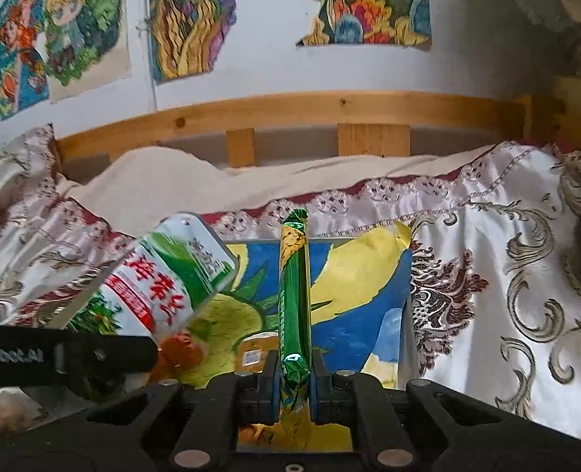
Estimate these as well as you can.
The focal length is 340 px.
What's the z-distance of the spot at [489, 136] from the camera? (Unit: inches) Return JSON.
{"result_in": 19.4}
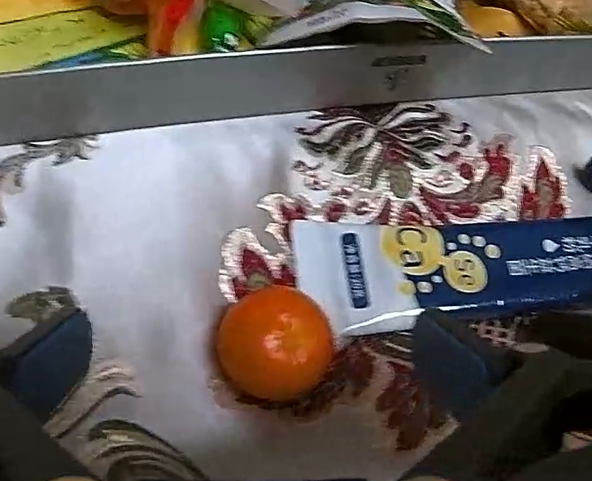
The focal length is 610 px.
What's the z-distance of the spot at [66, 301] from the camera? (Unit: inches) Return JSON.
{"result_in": 6.5}
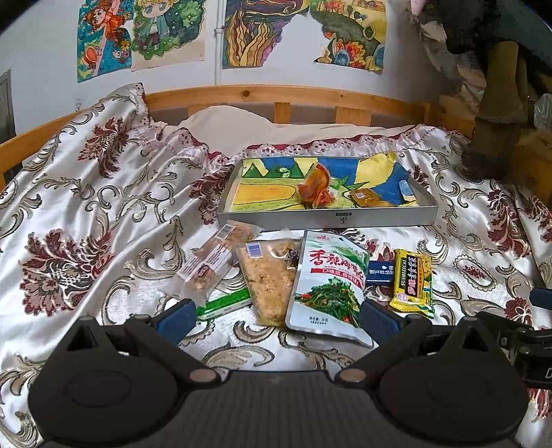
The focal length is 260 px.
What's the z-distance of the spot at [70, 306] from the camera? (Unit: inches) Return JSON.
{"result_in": 7.7}
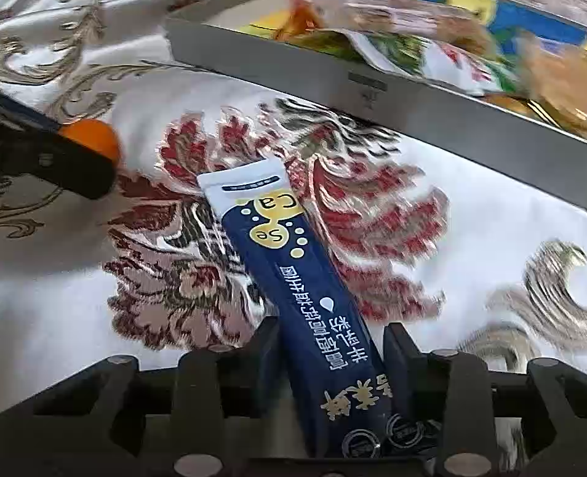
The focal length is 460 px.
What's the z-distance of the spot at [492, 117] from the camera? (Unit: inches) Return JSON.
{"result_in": 7.6}
